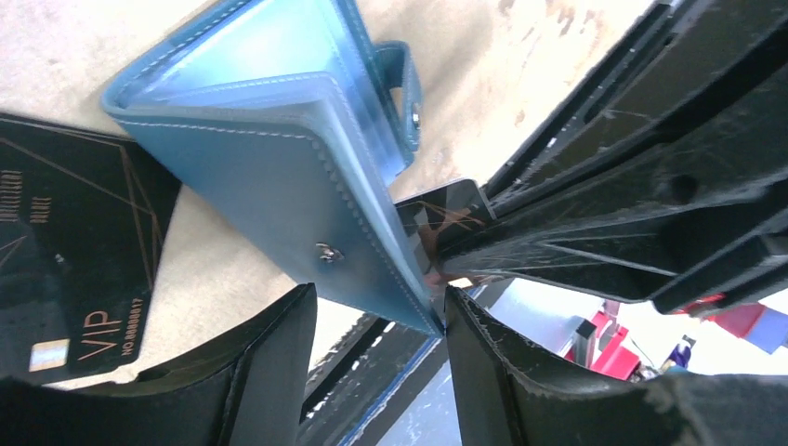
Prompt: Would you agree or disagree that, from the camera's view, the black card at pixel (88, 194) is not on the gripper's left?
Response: disagree

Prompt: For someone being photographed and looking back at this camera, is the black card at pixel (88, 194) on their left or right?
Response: right

